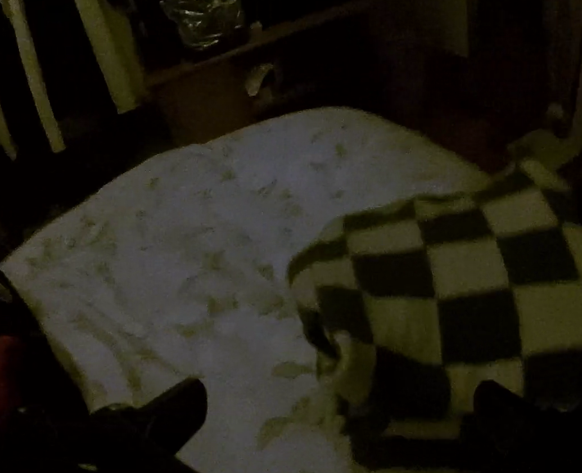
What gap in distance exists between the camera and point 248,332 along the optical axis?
1.561ft

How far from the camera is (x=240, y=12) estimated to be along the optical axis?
1481mm

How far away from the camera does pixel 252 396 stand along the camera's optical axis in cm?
39.5

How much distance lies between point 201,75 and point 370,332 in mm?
1488

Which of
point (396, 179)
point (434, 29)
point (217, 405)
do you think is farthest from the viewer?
point (434, 29)

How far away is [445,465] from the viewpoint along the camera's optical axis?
258mm

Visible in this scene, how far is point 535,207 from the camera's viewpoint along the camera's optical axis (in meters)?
0.287

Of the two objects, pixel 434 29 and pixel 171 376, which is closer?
pixel 171 376

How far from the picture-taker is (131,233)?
0.726 meters

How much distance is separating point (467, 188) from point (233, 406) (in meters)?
0.391

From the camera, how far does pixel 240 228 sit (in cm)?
62.5

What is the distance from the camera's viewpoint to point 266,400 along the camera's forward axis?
1.267 feet

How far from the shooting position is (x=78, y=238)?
2.577ft

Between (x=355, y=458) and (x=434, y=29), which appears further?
(x=434, y=29)

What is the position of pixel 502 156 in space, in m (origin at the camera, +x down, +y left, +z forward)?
(-0.321, -0.782, 1.421)

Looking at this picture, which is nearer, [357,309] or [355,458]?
[357,309]

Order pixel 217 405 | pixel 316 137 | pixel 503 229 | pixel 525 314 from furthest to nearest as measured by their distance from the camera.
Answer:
pixel 316 137 > pixel 217 405 > pixel 503 229 > pixel 525 314

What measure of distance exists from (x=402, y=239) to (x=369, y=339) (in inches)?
4.25

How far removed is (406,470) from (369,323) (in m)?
0.135

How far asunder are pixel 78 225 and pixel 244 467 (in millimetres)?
674

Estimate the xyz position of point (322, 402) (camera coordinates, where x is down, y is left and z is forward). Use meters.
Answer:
(0.152, -0.027, 0.365)

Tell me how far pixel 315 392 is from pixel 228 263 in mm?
254

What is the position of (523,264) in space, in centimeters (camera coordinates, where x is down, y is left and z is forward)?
(1.6, -15.9, 25.6)
